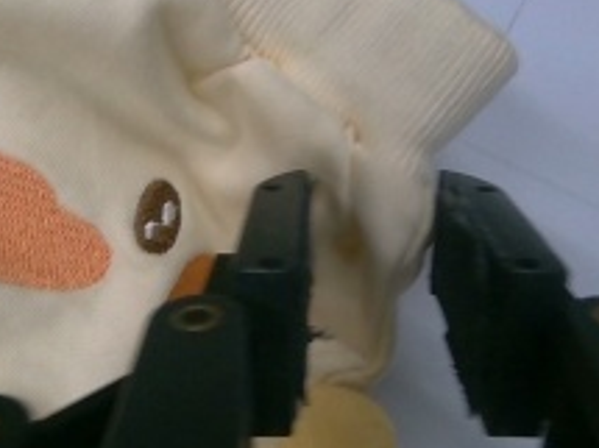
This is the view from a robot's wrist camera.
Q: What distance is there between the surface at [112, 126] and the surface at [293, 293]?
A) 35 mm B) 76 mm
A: B)
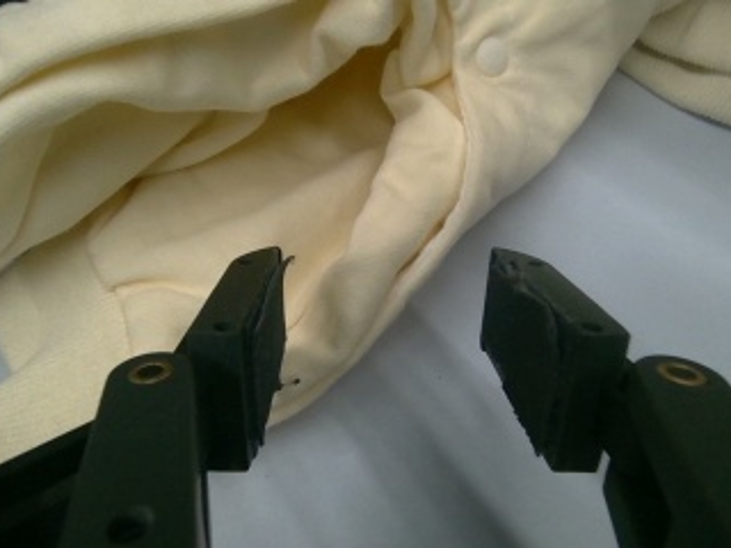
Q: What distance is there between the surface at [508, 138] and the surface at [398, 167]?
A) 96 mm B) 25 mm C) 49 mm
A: B)
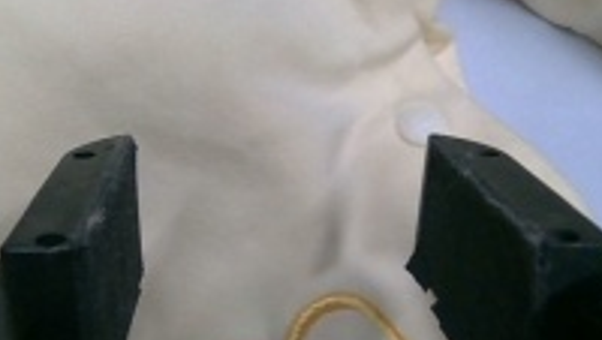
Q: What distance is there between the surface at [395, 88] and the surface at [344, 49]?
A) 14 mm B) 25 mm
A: A)
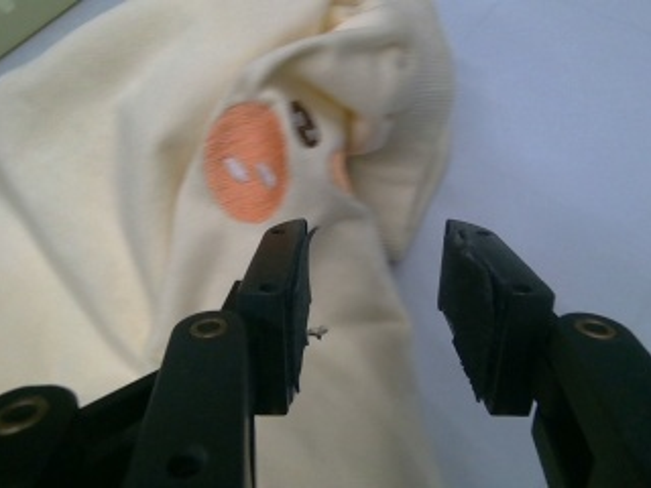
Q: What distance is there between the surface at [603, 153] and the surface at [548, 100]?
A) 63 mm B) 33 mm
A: B)
